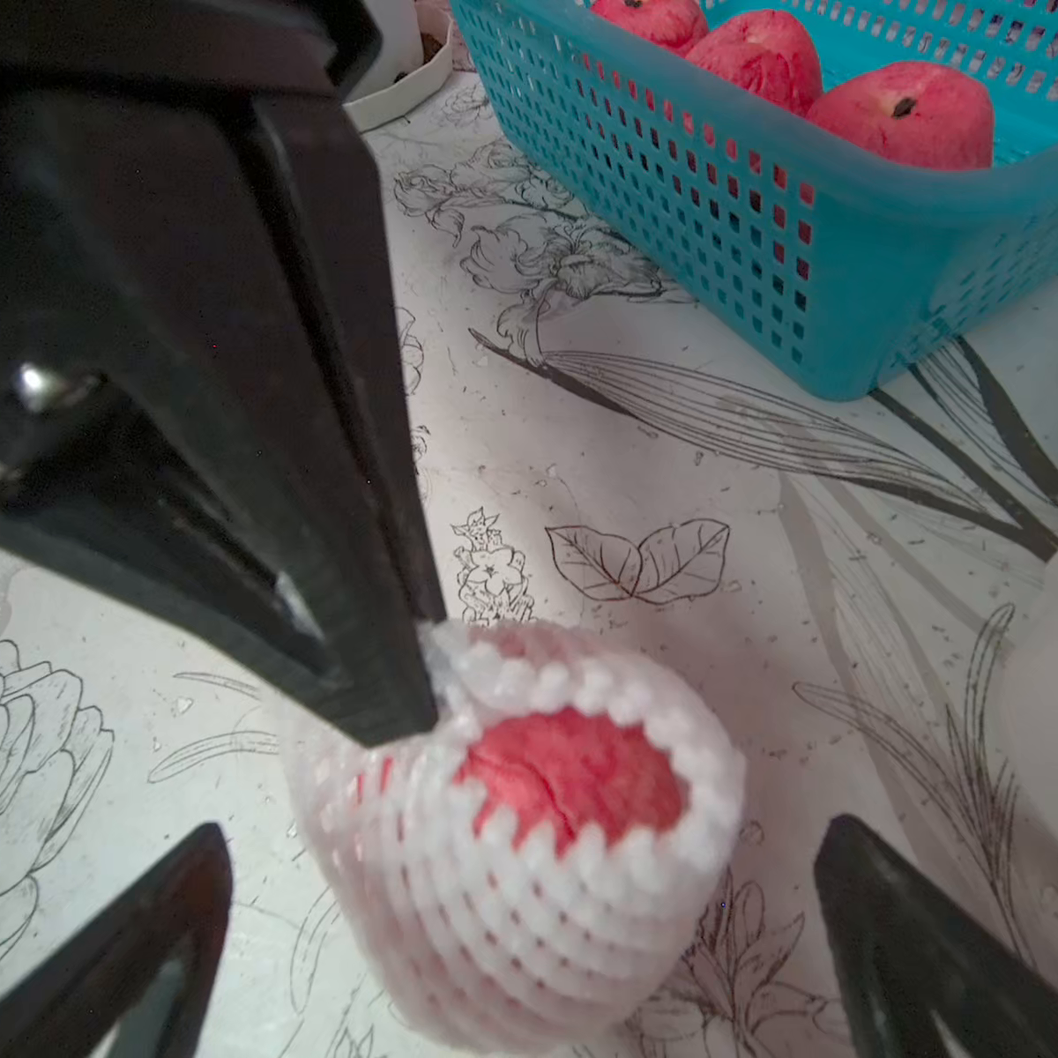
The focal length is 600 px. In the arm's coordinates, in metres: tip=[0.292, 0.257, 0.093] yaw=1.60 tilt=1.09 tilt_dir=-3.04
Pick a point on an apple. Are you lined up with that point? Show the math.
Apple: at (569, 778)
Spot straight below the gripper: (526, 859)
Offset right in the picture ~ 0.009 m
Offset up in the picture ~ 0.007 m
Picture right, in the arm's axes = (cos(yaw), sin(yaw)) = (cos(1.60), sin(1.60)) = (-0.029, 1.000)
Picture up, in the arm's axes = (-sin(yaw), cos(yaw)) = (-1.000, -0.029)
Move = offset right * picture right + offset up * picture up = 0.009 * (-0.029, 1.000) + 0.007 * (-1.000, -0.029) = (-0.007, 0.009) m
Goal = tip + move = (0.292, 0.257) + (-0.007, 0.009) = (0.285, 0.266) m
Distance to move = sqrt((-0.007)**2 + 0.009**2) = 0.011 m
Lined up (within 0.02 m)? 0.011 < 0.02, so yes
